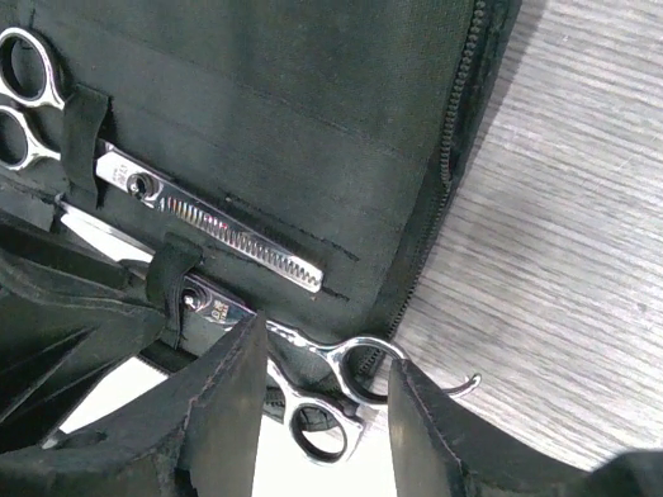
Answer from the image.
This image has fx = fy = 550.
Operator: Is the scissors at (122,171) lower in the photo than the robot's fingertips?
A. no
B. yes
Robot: A. no
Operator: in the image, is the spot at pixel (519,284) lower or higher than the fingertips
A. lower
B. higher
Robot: B. higher
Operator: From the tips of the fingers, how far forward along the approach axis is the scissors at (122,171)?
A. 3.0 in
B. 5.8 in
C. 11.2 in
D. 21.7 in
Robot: A. 3.0 in
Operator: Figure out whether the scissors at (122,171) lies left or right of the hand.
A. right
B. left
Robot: B. left
